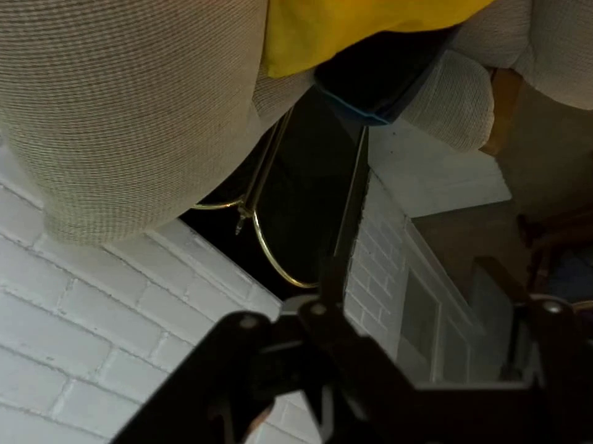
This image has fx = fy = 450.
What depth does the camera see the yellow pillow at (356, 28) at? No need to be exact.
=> 51cm
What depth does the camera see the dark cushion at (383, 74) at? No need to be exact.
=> 63cm
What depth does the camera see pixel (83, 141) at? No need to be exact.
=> 45cm
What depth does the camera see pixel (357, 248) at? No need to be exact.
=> 156cm
